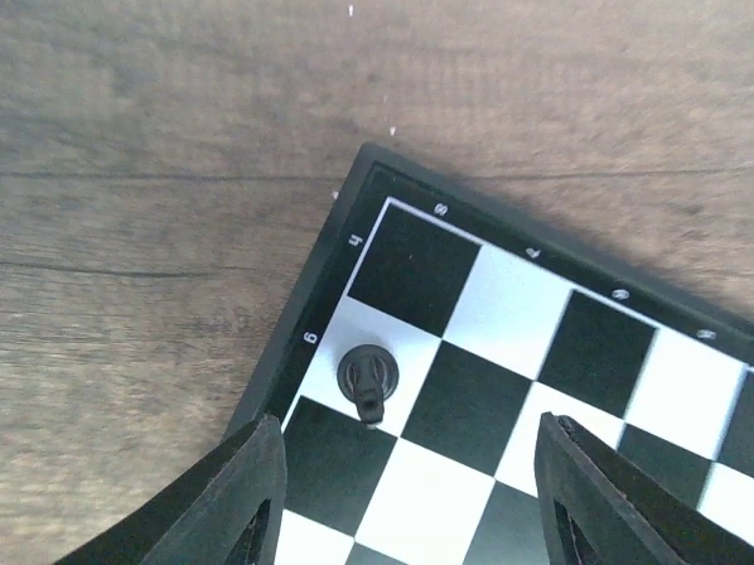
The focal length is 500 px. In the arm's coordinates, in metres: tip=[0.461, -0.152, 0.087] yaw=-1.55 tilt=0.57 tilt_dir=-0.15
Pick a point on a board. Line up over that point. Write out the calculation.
Board: at (508, 324)
Where the gripper would land: (393, 405)
Error right in the picture ≈ 0.036 m
Error up in the picture ≈ 0.023 m
Picture right, in the arm's axes = (cos(yaw), sin(yaw)) = (cos(-1.55), sin(-1.55)) = (0.021, -1.000)
Picture up, in the arm's axes = (-sin(yaw), cos(yaw)) = (1.000, 0.021)
Move = error right · picture right + error up · picture up = 0.036 · (0.021, -1.000) + 0.023 · (1.000, 0.021) = (0.024, -0.036) m
Goal = tip + move = (0.461, -0.152) + (0.024, -0.036) = (0.485, -0.188) m
Distance to move = √(0.024² + (-0.036)²) = 0.043 m
Lined up before moving (within 0.02 m)? 0.043 ≥ 0.02, so no
